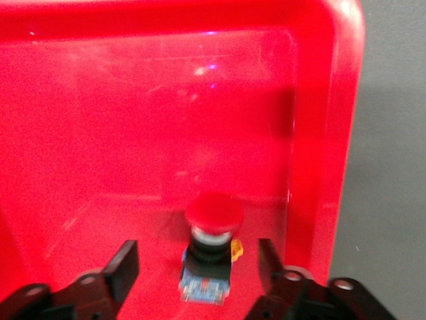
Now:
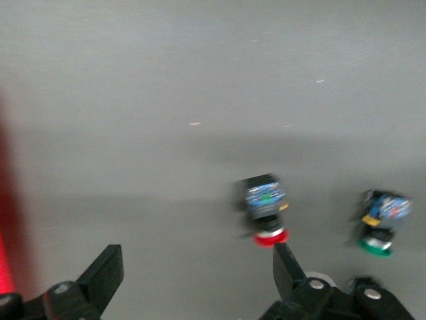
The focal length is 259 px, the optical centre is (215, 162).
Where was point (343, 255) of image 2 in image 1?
out of view
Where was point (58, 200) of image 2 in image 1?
[383, 214]
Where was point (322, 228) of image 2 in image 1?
out of view
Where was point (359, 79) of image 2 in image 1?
out of view
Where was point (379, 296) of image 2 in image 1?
on the gripper
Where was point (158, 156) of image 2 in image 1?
out of view
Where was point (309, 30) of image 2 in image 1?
out of view
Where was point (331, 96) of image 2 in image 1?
out of view
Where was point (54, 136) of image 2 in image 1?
[416, 117]
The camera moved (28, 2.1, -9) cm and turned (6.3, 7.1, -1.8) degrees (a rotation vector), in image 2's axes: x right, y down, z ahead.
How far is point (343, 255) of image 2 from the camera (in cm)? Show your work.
Same point in image 1: out of view, so can't triangulate
Depth by eye: about 35.2 cm
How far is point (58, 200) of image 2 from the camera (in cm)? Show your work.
Same point in image 1: (383, 214)
Lens distortion: small
Corrected for the turn = (383, 214) rotated by (-6.3, -7.1, 1.8) degrees = (343, 244)
Disparity in x = 343 - 58 = 285 px
Pixels from centre = 343 - 215 = 128 px
Depth = (focal length * move right - pixels from centre * move ahead) / disparity = (259 * 28 - 128 * (-9)) / 285 = (7252 - (-1152)) / 285 = 8404 / 285 = 29.5 cm
